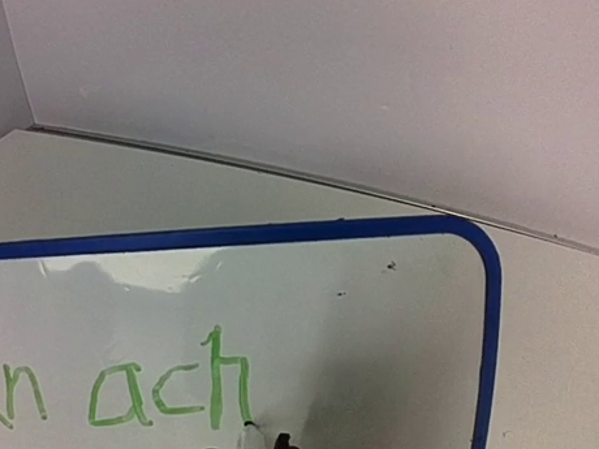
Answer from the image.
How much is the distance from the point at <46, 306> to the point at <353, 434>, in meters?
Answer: 0.109
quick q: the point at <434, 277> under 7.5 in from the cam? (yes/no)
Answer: Yes.
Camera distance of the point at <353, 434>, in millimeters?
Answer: 135
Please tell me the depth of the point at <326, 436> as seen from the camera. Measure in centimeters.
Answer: 13.4
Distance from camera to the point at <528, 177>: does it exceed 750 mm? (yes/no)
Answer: No.
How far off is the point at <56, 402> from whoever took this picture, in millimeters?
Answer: 128
